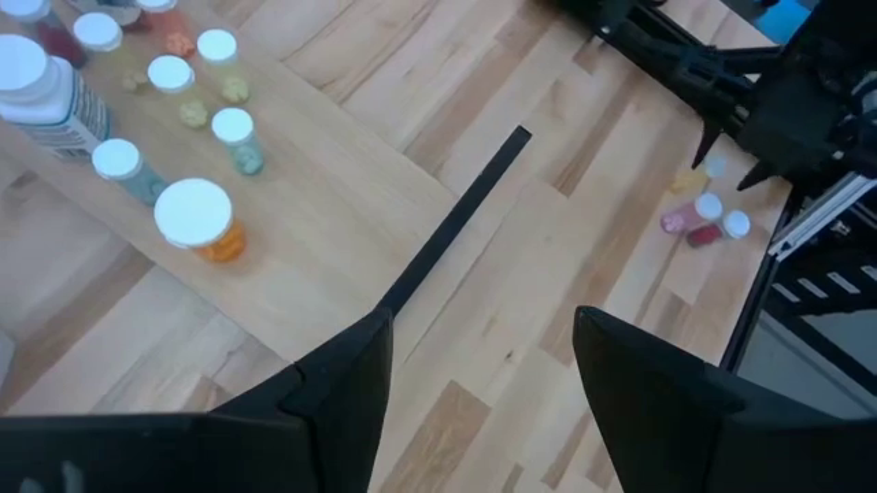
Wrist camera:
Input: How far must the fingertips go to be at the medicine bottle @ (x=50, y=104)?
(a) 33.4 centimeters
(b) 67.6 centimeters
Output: (a) 33.4 centimeters
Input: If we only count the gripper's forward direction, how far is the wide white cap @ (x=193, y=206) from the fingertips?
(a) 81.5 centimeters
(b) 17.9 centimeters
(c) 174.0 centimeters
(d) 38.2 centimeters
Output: (b) 17.9 centimeters
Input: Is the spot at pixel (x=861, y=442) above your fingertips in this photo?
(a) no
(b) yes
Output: (a) no
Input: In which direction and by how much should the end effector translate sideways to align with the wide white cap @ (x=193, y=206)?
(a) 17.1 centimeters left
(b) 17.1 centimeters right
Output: (a) 17.1 centimeters left
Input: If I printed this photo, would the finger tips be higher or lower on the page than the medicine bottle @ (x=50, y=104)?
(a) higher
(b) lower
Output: (b) lower
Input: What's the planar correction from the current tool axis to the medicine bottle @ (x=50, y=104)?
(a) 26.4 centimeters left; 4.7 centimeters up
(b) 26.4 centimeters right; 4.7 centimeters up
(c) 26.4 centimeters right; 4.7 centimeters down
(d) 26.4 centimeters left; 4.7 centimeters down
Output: (a) 26.4 centimeters left; 4.7 centimeters up
